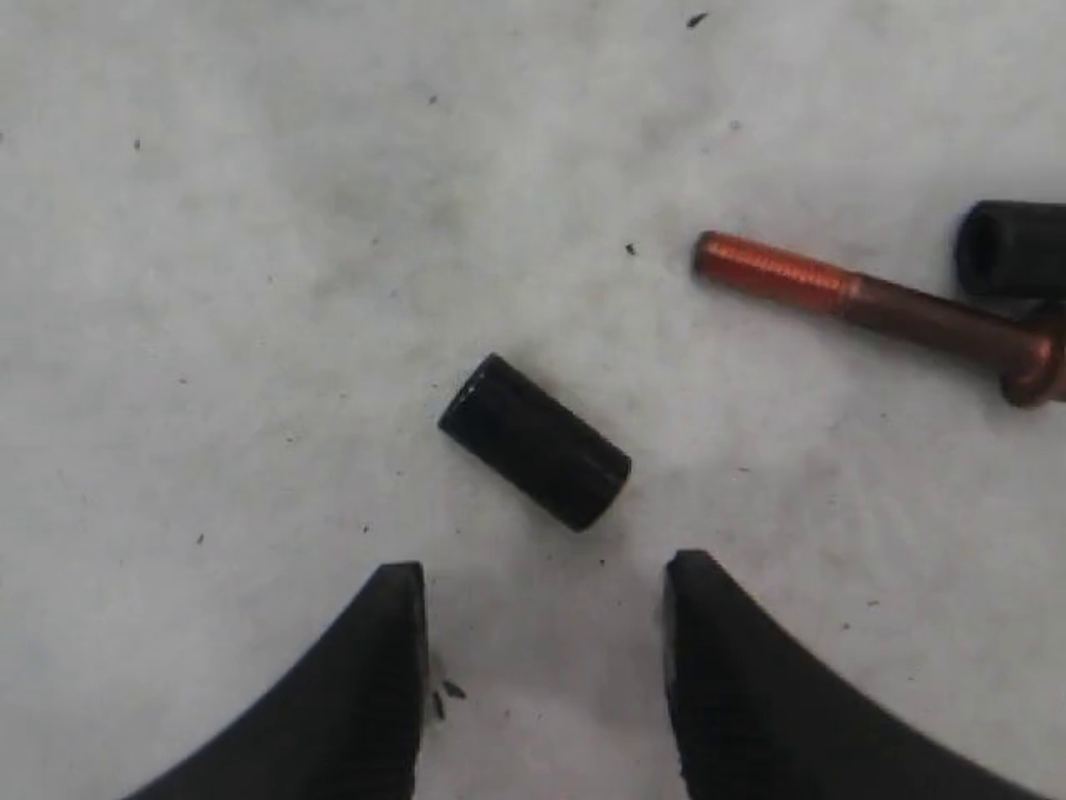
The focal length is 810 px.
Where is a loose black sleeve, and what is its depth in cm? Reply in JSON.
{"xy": [533, 440], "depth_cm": 14.5}
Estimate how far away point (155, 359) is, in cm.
15.2
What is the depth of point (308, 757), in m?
0.07
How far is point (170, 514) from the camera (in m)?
0.16
